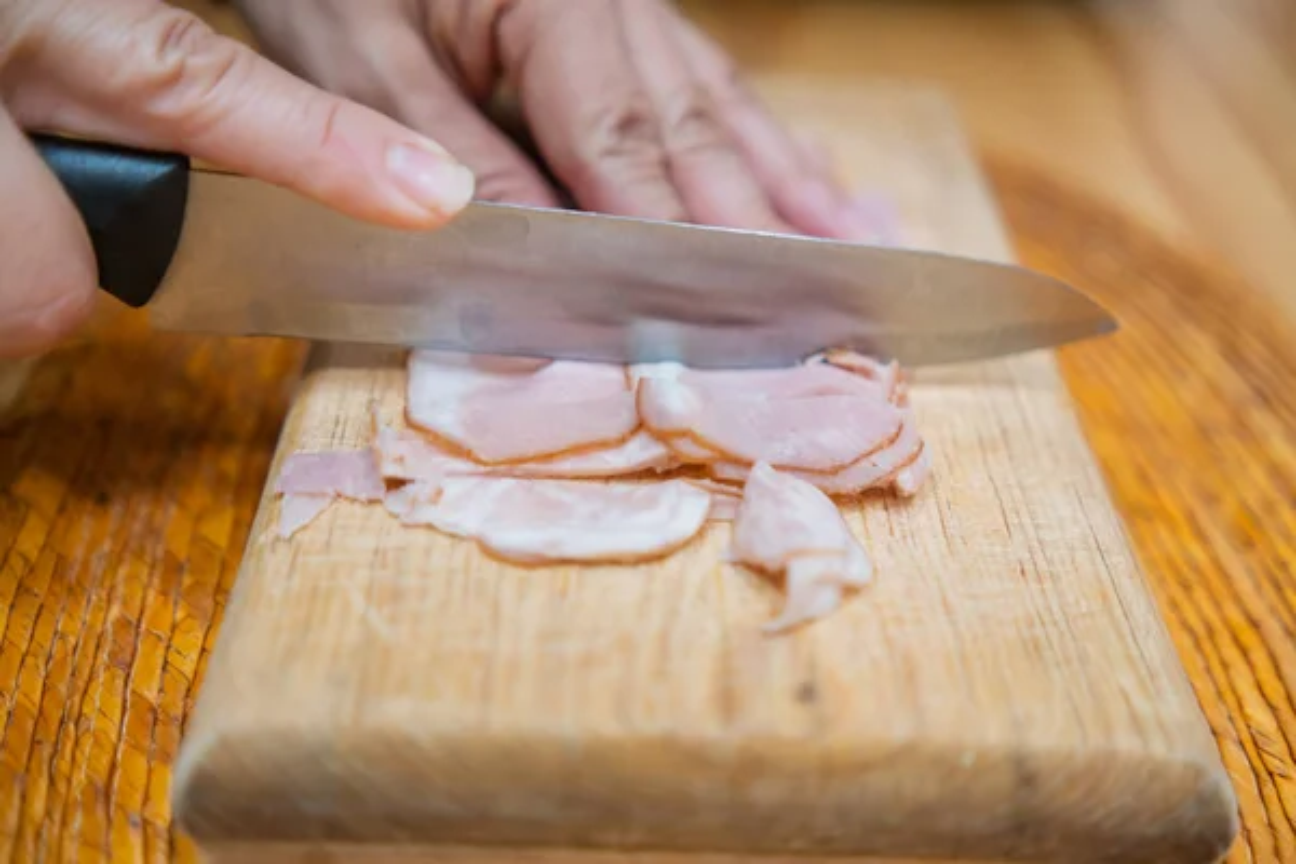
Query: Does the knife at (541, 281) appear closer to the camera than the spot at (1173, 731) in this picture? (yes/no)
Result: no
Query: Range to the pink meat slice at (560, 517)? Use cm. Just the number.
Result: 37.8
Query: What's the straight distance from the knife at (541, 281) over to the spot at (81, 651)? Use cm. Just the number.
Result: 12.1
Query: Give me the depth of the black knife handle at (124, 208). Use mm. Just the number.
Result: 388
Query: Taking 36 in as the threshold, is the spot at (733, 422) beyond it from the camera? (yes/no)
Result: no
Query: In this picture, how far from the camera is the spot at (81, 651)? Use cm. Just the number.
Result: 38.1
